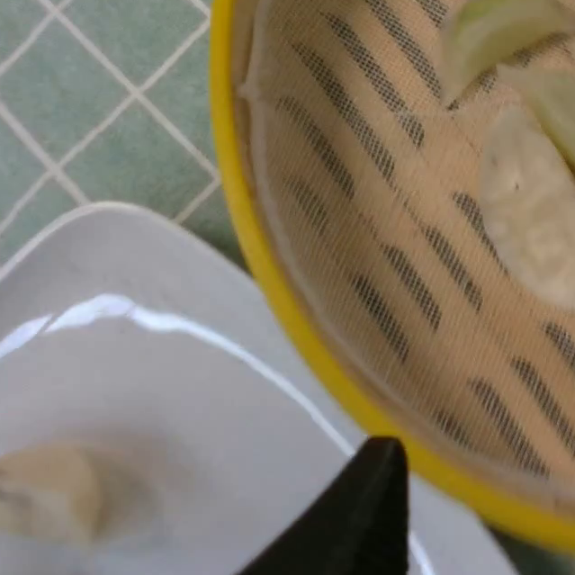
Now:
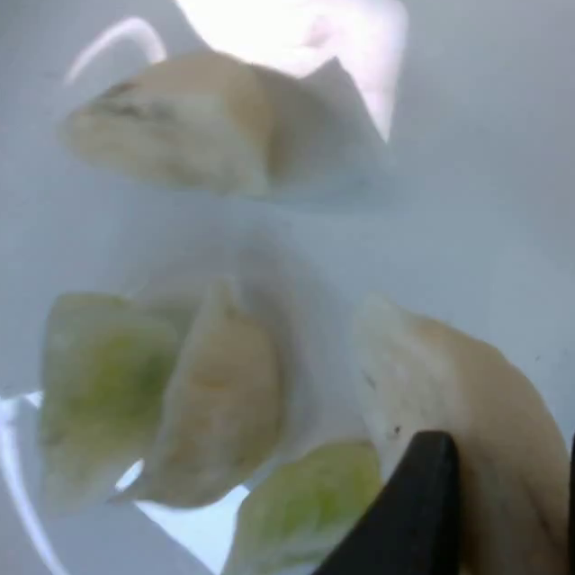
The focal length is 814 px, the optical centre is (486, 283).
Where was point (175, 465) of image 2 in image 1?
out of view
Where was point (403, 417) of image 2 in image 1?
out of view
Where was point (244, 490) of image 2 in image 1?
out of view
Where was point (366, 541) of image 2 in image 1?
on the gripper
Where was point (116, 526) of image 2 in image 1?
out of view
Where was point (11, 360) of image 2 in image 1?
out of view
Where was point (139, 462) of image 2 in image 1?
out of view
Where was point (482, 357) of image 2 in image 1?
out of view
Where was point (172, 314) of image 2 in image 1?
out of view
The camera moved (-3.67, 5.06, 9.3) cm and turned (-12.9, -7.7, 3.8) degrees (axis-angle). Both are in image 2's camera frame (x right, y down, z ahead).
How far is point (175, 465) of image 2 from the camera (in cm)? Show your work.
Same point in image 1: out of view, so can't triangulate
Depth by eye ≈ 19.7 cm
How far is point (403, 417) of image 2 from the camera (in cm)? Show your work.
Same point in image 1: out of view, so can't triangulate
Depth by eye ≈ 12.4 cm
